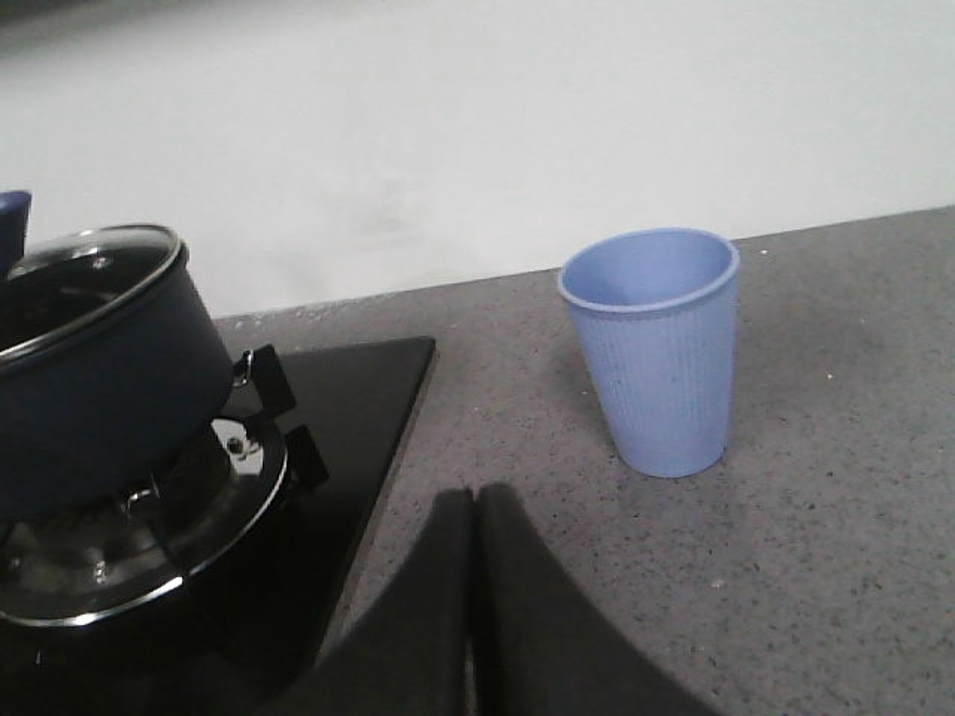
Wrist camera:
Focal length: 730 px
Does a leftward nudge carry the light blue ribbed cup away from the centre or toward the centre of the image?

toward the centre

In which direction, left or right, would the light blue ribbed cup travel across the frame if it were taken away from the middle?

right

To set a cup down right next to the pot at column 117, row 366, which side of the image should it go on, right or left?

left

